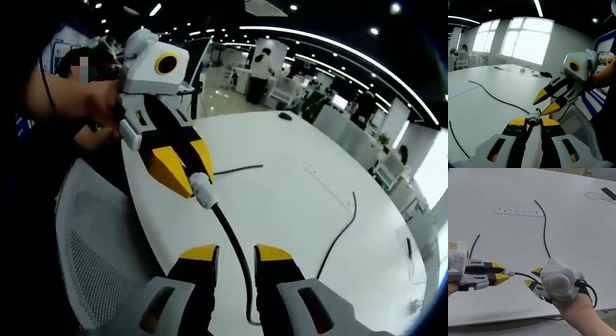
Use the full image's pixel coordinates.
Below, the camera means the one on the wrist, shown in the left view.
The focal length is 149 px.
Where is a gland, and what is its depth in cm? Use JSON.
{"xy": [199, 187], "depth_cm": 12.0}
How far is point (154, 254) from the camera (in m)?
0.232
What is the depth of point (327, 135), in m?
0.930
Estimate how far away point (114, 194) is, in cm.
27.4
